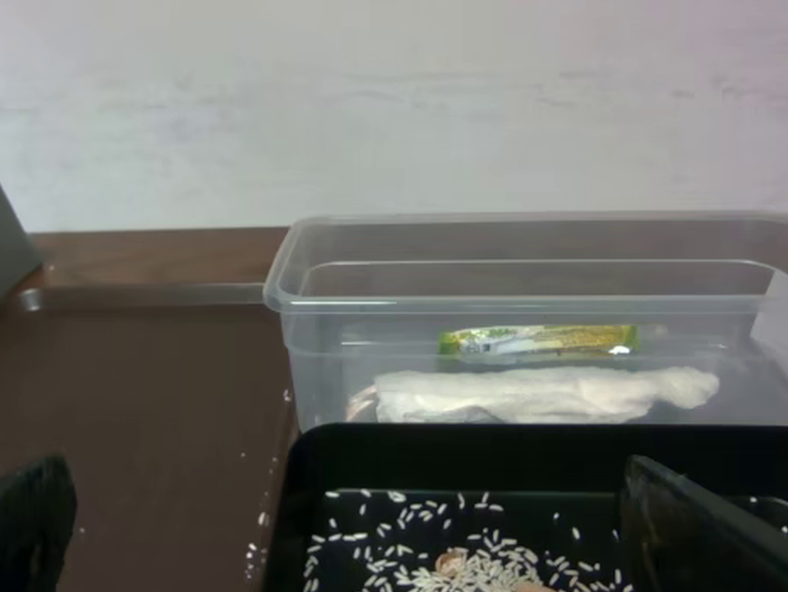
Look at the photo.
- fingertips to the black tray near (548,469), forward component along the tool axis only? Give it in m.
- approx. 0.155 m
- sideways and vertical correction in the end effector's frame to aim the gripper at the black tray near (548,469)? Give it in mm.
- 110 mm to the right; 127 mm down
